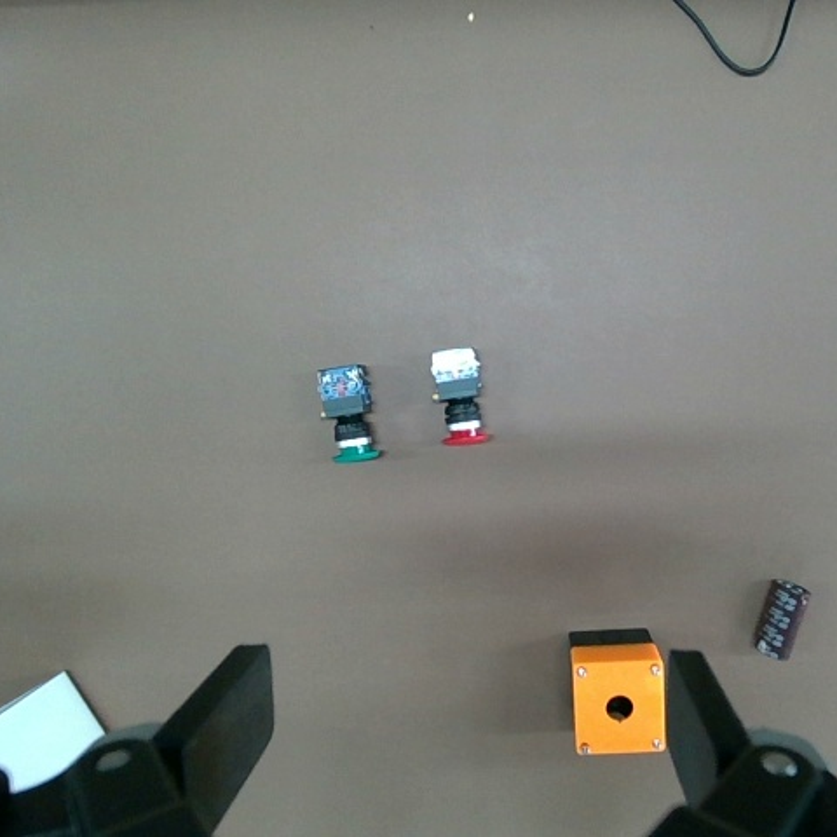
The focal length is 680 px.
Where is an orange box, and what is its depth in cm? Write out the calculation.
Position in the image: (614, 675)
Opposite edges: (616, 632), (621, 752)
Apparent size = sqrt((621 - 616)^2 + (752 - 632)^2) = 120 px
True size ≈ 9.4 cm
Distance from the camera = focal length * true size / apparent size = 680 * 9.4 / 120 = 53.3 cm
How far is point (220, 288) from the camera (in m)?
0.56
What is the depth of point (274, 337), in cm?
56.7
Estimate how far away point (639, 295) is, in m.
0.56
